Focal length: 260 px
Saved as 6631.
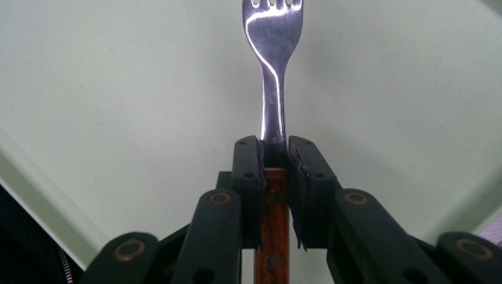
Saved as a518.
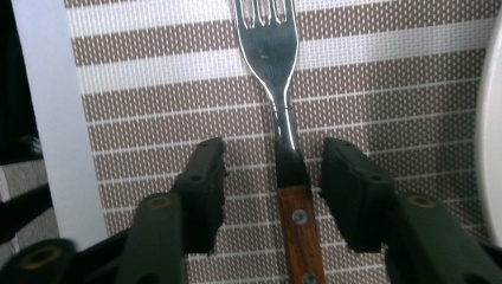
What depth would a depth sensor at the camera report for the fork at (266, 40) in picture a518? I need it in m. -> Approx. 0.101 m.
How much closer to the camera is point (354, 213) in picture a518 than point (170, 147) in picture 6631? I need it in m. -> 0.086 m.
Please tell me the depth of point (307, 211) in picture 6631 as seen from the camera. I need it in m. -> Approx. 0.076 m.
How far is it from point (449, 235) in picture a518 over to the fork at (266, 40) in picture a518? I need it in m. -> Approx. 0.084 m.
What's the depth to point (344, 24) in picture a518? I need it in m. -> Approx. 0.102 m.
